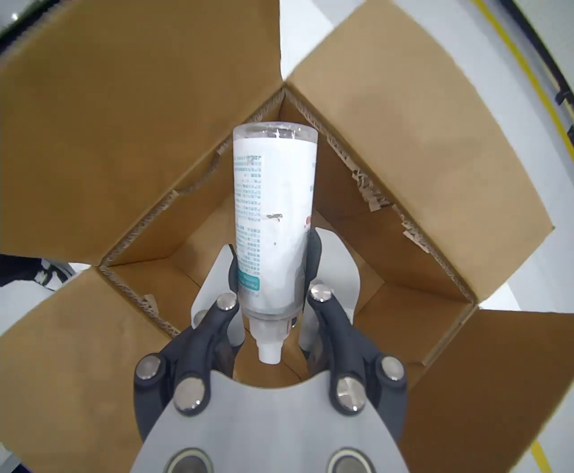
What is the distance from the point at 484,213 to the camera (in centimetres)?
22.1

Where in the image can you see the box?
(147, 111)

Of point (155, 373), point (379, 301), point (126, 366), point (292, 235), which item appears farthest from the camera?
point (379, 301)

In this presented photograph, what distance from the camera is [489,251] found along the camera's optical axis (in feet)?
0.738

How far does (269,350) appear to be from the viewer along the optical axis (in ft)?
0.400

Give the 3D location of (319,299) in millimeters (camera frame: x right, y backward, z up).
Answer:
(13, -84, -26)

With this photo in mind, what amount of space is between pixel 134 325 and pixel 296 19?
0.542 m

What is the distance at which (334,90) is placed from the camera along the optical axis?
0.645ft

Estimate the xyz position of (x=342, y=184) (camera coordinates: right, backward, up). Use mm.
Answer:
(67, -251, 55)

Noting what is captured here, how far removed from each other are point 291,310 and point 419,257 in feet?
0.648

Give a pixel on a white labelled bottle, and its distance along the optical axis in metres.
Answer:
[272, 201], 0.101 metres

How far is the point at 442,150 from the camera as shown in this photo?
0.702 feet

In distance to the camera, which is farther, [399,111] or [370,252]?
[370,252]

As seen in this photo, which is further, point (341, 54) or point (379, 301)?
point (379, 301)

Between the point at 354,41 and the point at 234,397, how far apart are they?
27.0 cm

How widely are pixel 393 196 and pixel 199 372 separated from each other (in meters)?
0.215

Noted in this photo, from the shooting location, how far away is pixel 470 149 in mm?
214

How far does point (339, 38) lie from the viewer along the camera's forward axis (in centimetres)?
19.0

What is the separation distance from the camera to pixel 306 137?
10.2cm
